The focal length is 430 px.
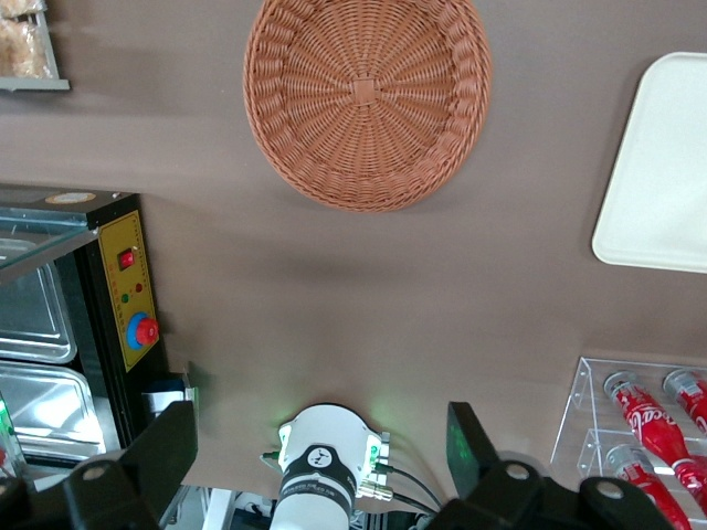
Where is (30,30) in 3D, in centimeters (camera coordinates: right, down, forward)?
(-41.2, -30.4, 54.2)

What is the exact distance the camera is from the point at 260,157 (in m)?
0.603

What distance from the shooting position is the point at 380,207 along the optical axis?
1.829 ft

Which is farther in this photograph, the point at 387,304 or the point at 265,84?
the point at 387,304

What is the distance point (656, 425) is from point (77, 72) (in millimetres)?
914

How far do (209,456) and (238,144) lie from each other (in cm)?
61.8

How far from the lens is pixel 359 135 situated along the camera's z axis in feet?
1.844

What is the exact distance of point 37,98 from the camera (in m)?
0.607

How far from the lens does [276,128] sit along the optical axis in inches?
21.82

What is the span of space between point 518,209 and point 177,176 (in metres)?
0.492

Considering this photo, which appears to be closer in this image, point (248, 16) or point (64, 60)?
point (248, 16)

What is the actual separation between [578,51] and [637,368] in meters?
0.474

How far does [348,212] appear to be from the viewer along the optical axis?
62.0 centimetres

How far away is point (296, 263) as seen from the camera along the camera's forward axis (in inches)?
26.06

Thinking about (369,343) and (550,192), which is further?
(369,343)

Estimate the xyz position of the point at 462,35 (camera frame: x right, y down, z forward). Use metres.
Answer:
(0.120, -0.266, 0.483)

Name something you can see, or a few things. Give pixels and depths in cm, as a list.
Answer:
- tray (663, 165): 54.5 cm
- basket (367, 94): 54.1 cm

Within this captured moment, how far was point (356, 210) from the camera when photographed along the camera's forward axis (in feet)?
1.843
